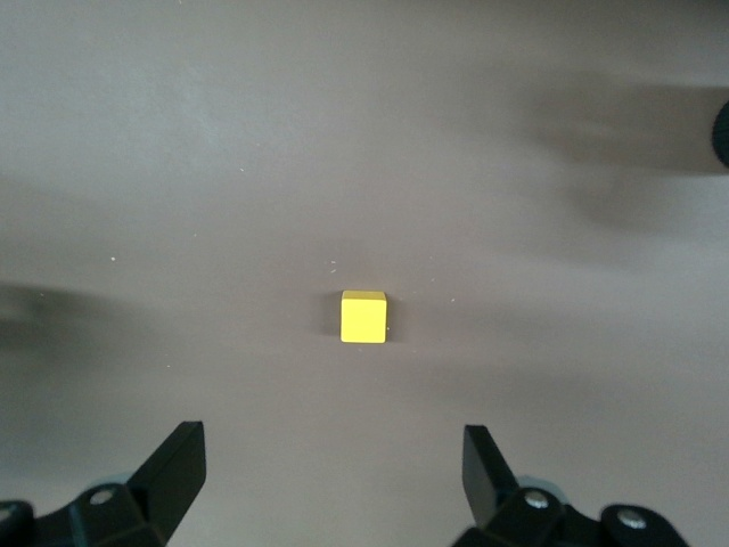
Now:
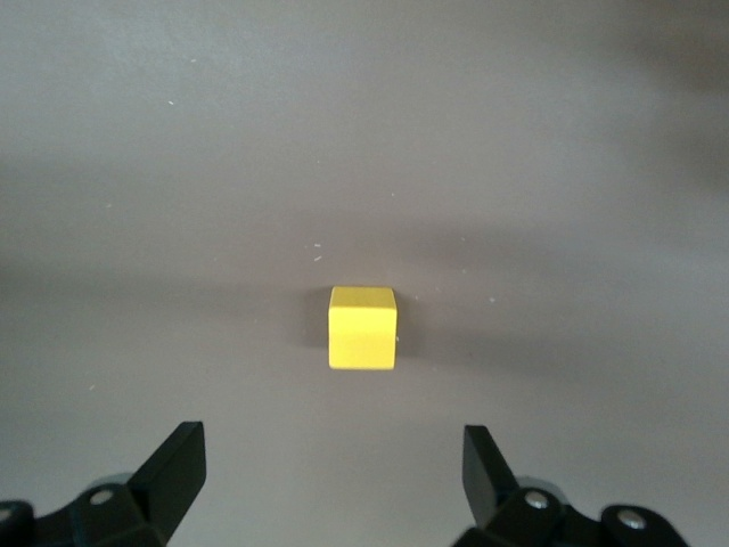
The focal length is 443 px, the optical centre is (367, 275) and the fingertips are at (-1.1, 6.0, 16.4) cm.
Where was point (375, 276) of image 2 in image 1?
[372, 283]
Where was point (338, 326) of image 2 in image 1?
[347, 312]
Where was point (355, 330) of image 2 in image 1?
[359, 314]
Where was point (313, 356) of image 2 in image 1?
[330, 341]
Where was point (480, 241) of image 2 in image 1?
[443, 259]
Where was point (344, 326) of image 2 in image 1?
[351, 312]
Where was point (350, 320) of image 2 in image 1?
[355, 307]
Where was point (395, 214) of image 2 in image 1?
[386, 241]
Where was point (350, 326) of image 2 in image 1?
[355, 312]
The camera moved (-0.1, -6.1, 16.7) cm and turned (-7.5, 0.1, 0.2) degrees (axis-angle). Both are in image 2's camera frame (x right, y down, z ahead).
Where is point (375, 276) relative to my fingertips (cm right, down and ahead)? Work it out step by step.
Match in image 1: (372, 283)
Lens distortion: small
With the camera's turn undone = (372, 283) rotated by (7.5, -0.1, -0.2) degrees = (371, 225)
Disparity in y = 225 - 276 = -51 px
Pixels from centre = 225 - 275 = -50 px
Depth = (focal length × move down - pixels from centre × move ahead) / disparity = (443 × (-6.1) - (-50) × 16.7) / (-51) = (-2702.3 - (-835)) / (-51) = -1867.3 / (-51) = 36.6 cm
Right of the camera = (x - centre x) × depth / focal length = (375 - 367) × 36.6 / 443 = 0.7 cm
Down from the camera = (y - centre y) × depth / focal length = (276 - 275) × 36.6 / 443 = 0.1 cm
From the fingertips = (right, down, depth) - fingertips = (0.7, 0.1, 36.6) - (-1.1, 6.0, 16.4) = (1.8, -5.9, 20.2) cm
Between the fingers? no
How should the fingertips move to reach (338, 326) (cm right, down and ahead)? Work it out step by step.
Match in image 1: (347, 312)
Lens distortion: small
With the camera's turn undone = (347, 312) rotated by (7.5, -0.1, -0.2) degrees = (346, 254)
Disparity in y = 254 - 326 = -72 px
Pixels from centre = 254 - 275 = -21 px
Depth = (focal length × move down - pixels from centre × move ahead) / disparity = (443 × (-6.1) - (-21) × 16.7) / (-72) = (-2702.3 - (-350.7)) / (-72) = -2351.6 / (-72) = 32.7 cm
Right of the camera = (x - centre x) × depth / focal length = (338 - 367) × 32.7 / 443 = -2.1 cm
Down from the camera = (y - centre y) × depth / focal length = (326 - 275) × 32.7 / 443 = 3.8 cm
From the fingertips = (right, down, depth) - fingertips = (-2.1, 3.8, 32.7) - (-1.1, 6.0, 16.4) = (-1.0, -2.2, 16.3) cm
Between the fingers? no
